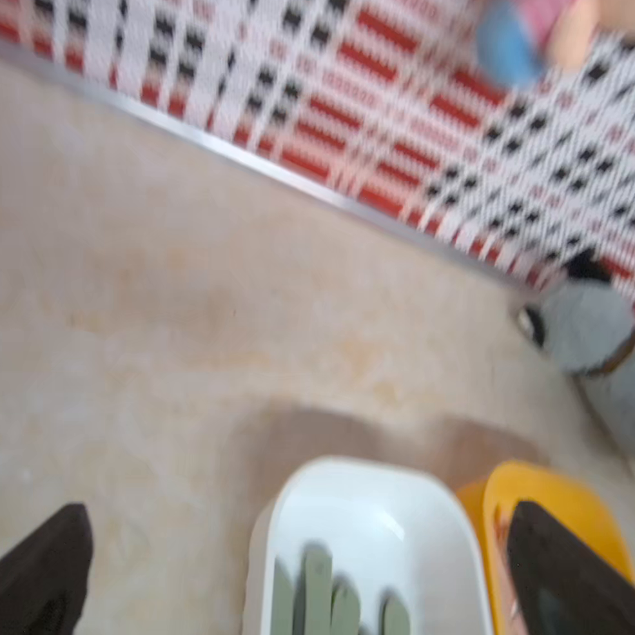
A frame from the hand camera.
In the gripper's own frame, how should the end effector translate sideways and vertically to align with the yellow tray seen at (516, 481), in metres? Go 0.187 metres to the right and 0.219 metres down.
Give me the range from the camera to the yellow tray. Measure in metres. I'd estimate 0.365 metres.
